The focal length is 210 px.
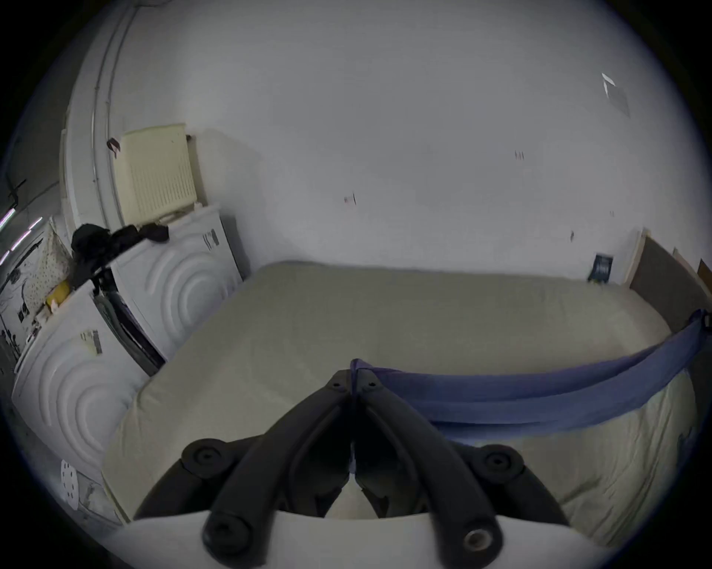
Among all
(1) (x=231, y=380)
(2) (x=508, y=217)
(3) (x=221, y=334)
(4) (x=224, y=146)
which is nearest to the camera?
(1) (x=231, y=380)

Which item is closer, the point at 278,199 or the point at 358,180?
the point at 358,180

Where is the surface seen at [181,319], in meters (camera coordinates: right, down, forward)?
(-0.672, 0.129, 0.617)

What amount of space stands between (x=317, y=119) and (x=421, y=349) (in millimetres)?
833

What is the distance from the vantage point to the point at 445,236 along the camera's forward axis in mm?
742

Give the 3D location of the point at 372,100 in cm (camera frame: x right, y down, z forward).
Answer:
(5.4, -63.4, 53.7)

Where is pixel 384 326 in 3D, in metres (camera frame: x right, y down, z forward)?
(0.073, 0.107, 0.535)

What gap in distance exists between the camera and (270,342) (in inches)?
20.12

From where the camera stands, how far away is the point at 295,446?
2.05 inches

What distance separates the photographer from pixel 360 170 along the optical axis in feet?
2.269

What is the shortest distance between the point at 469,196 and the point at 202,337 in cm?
101.7

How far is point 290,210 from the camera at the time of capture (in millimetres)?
847

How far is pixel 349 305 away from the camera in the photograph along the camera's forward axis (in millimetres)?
629

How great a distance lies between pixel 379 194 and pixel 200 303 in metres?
0.837

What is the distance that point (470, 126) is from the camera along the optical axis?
50.2 cm

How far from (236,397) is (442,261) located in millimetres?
820

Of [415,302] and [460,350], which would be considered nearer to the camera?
[460,350]

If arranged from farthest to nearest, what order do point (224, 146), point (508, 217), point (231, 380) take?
point (224, 146) > point (508, 217) > point (231, 380)

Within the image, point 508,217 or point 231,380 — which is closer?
point 231,380

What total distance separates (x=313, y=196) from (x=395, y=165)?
34.7 cm

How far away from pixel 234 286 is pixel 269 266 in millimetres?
223

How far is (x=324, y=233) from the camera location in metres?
0.868

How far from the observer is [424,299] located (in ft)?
2.024
